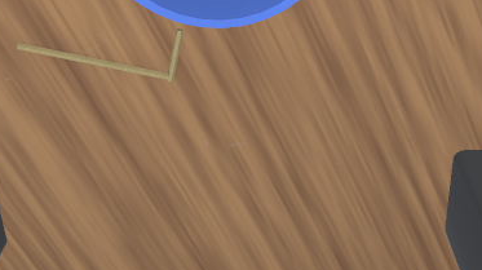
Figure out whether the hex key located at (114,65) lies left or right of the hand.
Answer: left
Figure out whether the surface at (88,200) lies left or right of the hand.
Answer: left
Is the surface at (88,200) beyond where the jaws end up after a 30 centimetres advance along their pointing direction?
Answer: no
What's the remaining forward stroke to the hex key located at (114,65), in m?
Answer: 0.200
